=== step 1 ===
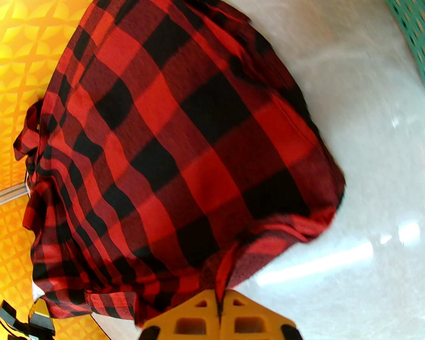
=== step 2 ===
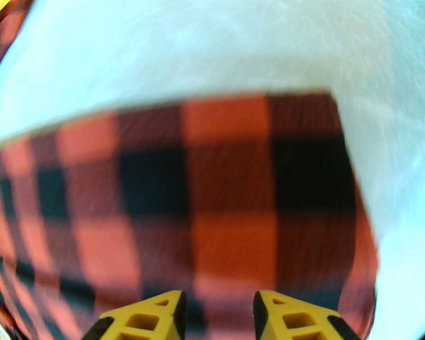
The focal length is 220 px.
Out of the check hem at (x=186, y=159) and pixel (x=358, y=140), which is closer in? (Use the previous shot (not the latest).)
pixel (x=358, y=140)

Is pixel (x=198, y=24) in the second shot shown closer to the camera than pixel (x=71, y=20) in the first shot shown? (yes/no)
yes

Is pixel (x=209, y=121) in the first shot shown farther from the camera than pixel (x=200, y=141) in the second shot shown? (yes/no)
yes

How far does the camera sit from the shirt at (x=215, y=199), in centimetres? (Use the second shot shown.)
about 10.6 centimeters

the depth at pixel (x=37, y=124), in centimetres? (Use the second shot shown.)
about 11.6 centimeters

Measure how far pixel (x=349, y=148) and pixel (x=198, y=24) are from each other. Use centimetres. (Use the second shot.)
about 10.4 centimeters

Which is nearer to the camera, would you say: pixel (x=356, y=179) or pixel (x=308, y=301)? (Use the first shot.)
pixel (x=356, y=179)

